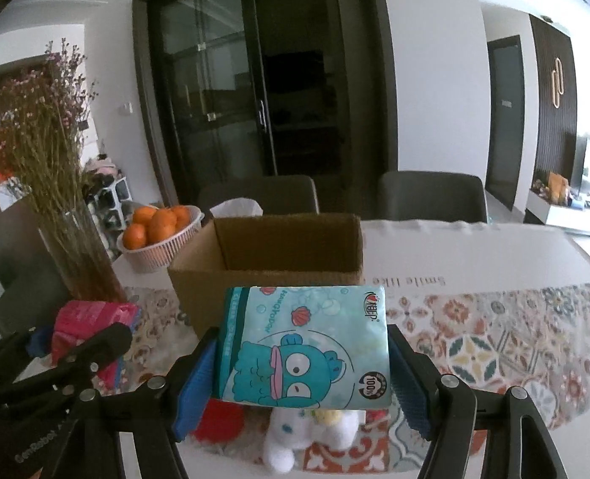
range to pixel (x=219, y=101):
144 cm
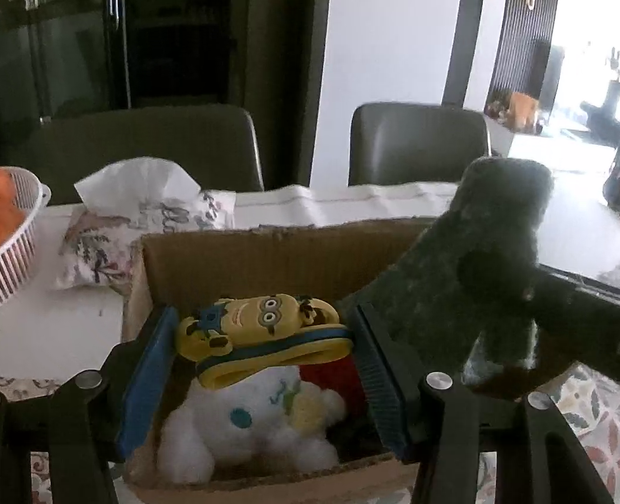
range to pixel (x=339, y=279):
26 cm
